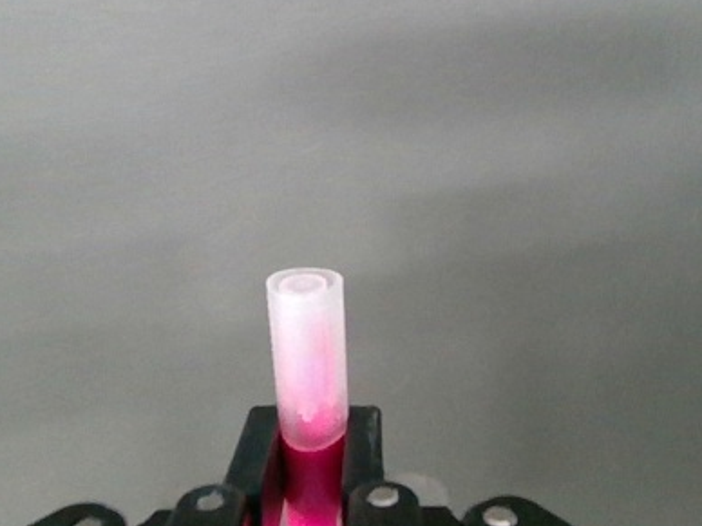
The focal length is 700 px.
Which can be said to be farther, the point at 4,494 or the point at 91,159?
the point at 4,494

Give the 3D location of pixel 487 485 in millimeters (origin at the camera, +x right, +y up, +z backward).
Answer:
(59, -95, -308)

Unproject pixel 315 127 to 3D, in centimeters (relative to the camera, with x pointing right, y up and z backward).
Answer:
(-1.2, 4.8, -24.4)

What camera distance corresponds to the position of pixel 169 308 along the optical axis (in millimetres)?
272

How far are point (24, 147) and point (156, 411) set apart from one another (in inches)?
4.60

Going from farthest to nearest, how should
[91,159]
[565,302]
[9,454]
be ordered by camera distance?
[9,454] > [565,302] > [91,159]

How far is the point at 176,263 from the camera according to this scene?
0.265 meters

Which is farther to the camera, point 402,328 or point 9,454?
point 9,454

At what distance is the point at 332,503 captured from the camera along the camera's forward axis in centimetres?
15.4

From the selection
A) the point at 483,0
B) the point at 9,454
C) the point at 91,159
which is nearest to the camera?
the point at 483,0

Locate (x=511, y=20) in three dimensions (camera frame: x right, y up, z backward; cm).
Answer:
(5.4, 8.1, -22.9)

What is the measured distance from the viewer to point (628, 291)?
0.270 metres

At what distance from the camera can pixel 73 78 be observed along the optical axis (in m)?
0.236

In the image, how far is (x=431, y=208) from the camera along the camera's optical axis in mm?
256

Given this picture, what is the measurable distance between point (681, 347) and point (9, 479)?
0.934 ft

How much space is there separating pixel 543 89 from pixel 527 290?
0.077 m

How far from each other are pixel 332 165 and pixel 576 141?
0.287 feet

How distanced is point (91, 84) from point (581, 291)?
195mm

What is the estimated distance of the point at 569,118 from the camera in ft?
0.796

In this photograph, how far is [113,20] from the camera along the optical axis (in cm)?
22.9

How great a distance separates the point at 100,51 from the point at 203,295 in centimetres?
9.6

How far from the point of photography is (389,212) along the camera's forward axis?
0.257 metres
